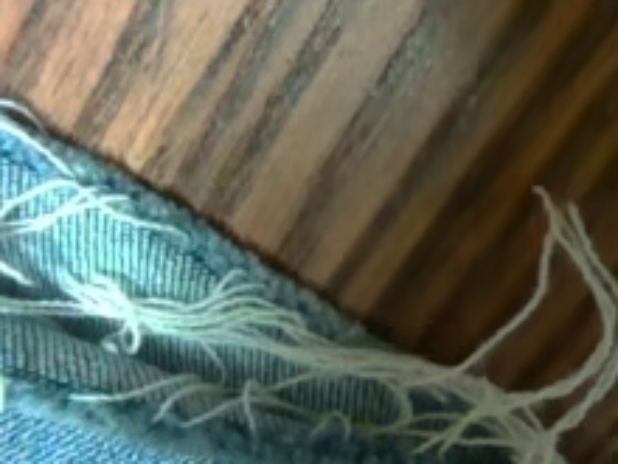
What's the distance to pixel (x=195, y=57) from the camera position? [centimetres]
7.7 centimetres
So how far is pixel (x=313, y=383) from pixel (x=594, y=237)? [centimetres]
2.9 centimetres
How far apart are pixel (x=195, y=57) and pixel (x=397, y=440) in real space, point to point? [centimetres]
3.7 centimetres
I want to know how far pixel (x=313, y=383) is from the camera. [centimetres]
8.3 centimetres
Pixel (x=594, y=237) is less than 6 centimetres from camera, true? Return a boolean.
False
